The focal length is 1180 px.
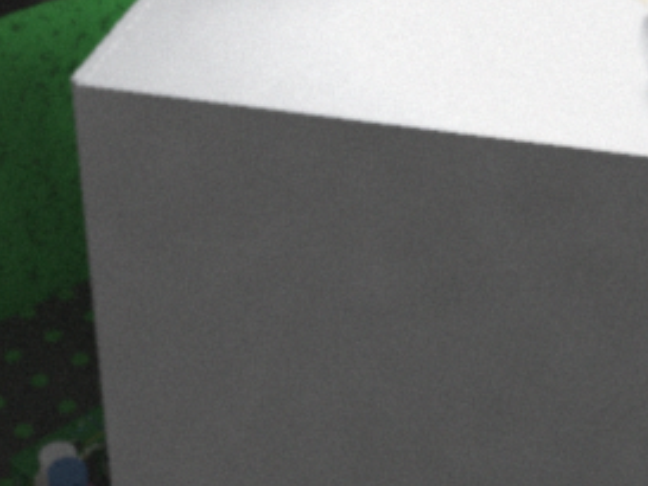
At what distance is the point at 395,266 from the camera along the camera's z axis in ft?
2.10

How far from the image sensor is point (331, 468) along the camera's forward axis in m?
0.74

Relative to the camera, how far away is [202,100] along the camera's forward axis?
60.8 centimetres

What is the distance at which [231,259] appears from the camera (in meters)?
0.66

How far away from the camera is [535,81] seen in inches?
24.85

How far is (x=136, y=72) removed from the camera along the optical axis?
631 millimetres

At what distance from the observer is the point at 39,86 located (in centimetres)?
112.5

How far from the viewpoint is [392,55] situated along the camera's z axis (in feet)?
2.14

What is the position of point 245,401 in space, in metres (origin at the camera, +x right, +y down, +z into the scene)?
(-0.048, 0.098, 0.723)

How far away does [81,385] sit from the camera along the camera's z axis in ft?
3.71
